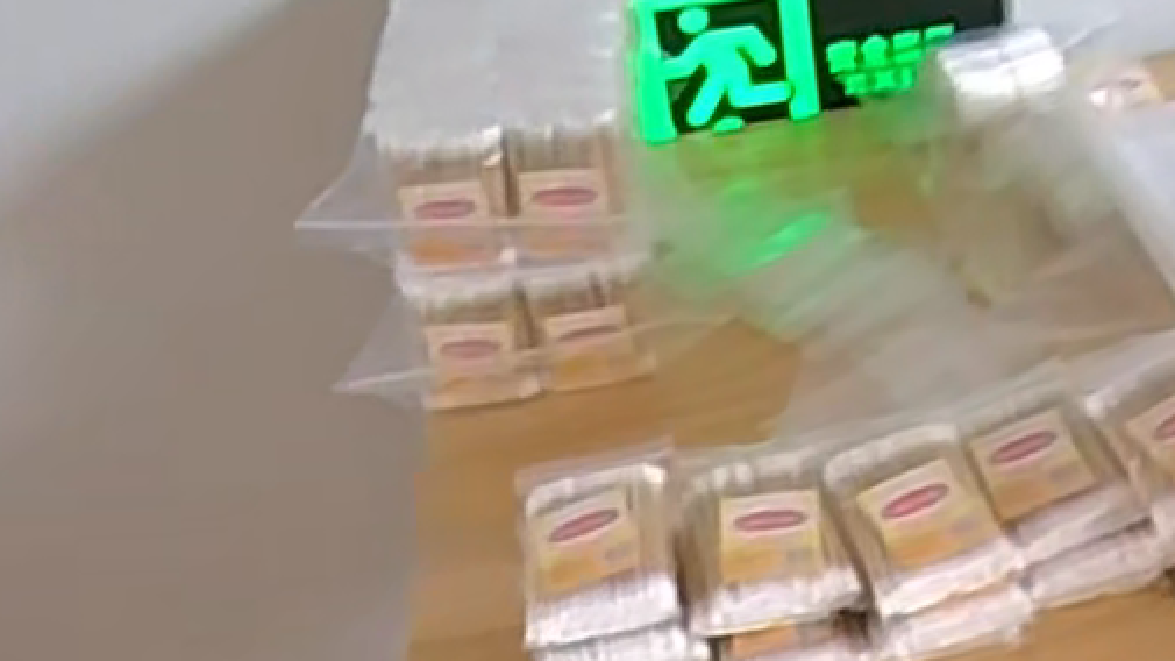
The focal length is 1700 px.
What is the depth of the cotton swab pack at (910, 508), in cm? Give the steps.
Endpoints: (885, 433), (953, 599)
Physical size ≈ 7.1 cm
Apparent size = √((953 − 885)² + (599 − 433)²) = 179 px
Depth = focal length × physical size ÷ apparent size = 1700 × 7.1 ÷ 179 = 67.4 cm
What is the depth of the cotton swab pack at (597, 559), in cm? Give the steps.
Endpoints: (597, 455), (597, 639)
Physical size ≈ 7.4 cm
Apparent size = 639 − 455 = 184 px
Depth = focal length × physical size ÷ apparent size = 1700 × 7.4 ÷ 184 = 68.4 cm
